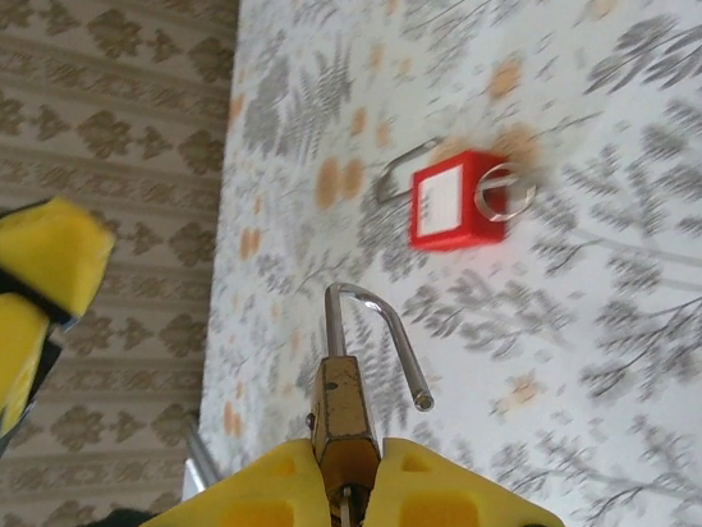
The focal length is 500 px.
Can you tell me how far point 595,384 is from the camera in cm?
17.2

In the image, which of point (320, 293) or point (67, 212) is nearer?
point (67, 212)

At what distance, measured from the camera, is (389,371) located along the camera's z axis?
0.285 meters

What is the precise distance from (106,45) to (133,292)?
13.81 inches

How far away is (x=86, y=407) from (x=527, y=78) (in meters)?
0.730

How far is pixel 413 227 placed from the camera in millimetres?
243

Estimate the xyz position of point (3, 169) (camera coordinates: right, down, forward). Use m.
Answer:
(-0.460, -0.124, 0.648)

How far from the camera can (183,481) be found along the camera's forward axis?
0.771 meters

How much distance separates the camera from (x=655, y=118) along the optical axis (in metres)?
0.164

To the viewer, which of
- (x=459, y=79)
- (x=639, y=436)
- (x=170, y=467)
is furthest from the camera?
(x=170, y=467)

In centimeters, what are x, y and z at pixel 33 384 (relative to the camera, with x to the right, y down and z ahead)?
(-13.3, 5.1, 20.3)

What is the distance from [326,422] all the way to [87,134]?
2.427ft

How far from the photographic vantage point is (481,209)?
0.680 feet

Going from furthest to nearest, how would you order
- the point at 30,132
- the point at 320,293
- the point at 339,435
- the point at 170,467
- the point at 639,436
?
1. the point at 170,467
2. the point at 30,132
3. the point at 320,293
4. the point at 639,436
5. the point at 339,435

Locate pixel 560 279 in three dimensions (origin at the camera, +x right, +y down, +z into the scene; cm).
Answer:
(7.9, 0.6, 19.0)

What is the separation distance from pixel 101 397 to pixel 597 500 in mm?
718

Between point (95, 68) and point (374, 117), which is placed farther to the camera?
point (95, 68)

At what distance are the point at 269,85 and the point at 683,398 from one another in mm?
497

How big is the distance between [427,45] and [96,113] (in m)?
0.582

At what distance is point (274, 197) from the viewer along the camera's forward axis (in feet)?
1.631

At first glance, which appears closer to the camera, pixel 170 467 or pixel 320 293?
pixel 320 293

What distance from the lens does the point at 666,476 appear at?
0.488 feet

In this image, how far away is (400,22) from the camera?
0.311 meters
